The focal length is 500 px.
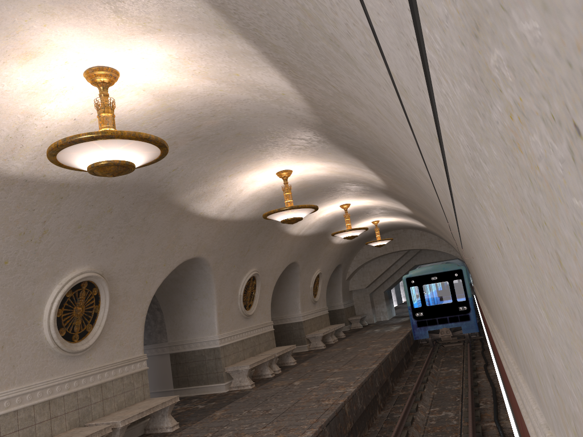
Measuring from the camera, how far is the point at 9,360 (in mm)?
6149

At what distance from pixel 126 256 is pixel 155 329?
432 centimetres

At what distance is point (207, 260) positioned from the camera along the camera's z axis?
410 inches

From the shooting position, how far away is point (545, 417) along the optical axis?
1.68 meters

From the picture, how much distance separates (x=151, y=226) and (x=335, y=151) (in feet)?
10.4

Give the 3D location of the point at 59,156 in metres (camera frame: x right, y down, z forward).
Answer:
(-1.94, -0.52, 4.22)

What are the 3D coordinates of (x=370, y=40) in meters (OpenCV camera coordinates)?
(0.20, -0.46, 1.30)

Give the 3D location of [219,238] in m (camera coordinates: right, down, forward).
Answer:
(-1.48, 0.42, 10.37)

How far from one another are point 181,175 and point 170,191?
1.26ft

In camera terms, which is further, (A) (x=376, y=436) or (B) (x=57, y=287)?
(A) (x=376, y=436)

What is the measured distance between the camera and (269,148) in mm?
7486

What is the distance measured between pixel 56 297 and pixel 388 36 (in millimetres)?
6754

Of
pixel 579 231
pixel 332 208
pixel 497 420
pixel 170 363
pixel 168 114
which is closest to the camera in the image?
pixel 579 231

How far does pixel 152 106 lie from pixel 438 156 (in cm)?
440

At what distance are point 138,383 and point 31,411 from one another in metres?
2.19

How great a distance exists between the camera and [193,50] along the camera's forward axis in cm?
408

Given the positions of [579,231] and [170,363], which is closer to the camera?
[579,231]

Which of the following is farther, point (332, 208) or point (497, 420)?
point (332, 208)

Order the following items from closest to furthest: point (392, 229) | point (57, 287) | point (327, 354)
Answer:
point (57, 287)
point (327, 354)
point (392, 229)

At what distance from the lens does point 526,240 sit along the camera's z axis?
2.11 ft

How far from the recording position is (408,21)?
688 millimetres

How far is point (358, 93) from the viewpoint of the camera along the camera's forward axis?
2.80 meters

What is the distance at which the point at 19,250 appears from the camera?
6.01 metres
